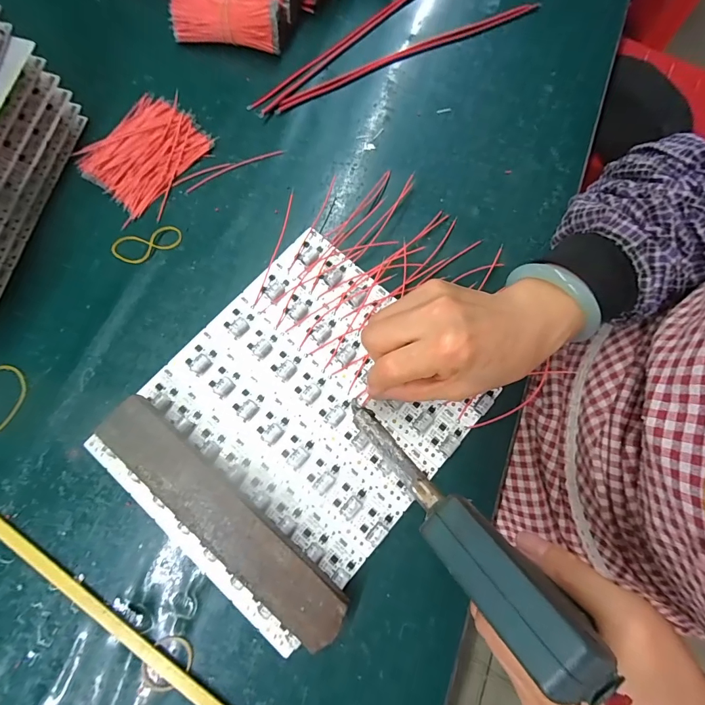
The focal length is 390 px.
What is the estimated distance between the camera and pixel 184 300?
31.0cm

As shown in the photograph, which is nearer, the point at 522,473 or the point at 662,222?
the point at 662,222

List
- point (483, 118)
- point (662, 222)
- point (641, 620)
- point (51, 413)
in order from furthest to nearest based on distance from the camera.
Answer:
point (483, 118)
point (51, 413)
point (662, 222)
point (641, 620)

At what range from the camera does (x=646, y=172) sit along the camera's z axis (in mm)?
281

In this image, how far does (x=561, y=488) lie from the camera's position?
1.078 ft

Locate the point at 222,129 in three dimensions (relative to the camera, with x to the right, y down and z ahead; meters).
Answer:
(-0.118, -0.204, 0.353)

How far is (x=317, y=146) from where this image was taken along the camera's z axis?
1.156 feet

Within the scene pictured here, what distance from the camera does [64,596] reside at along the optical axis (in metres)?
0.256

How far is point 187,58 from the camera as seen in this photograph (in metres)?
0.377

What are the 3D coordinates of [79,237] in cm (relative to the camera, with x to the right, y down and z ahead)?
(-22.8, -9.6, 32.2)

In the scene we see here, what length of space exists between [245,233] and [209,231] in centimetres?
3.1

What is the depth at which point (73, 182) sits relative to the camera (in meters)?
0.333

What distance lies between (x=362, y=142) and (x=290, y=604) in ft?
1.211

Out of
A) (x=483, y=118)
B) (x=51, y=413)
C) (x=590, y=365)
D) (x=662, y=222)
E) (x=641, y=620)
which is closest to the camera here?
(x=641, y=620)

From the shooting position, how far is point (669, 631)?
0.184 m

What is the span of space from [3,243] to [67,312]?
7.3cm

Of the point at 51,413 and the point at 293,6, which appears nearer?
the point at 51,413

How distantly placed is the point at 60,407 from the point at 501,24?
535mm

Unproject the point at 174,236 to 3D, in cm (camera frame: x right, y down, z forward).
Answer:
(-14.9, -9.7, 32.4)

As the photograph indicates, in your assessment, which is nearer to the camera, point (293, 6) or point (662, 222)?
point (662, 222)

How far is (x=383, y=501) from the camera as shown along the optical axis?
0.910 ft

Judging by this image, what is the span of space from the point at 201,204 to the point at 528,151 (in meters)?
0.298

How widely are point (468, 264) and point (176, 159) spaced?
271mm
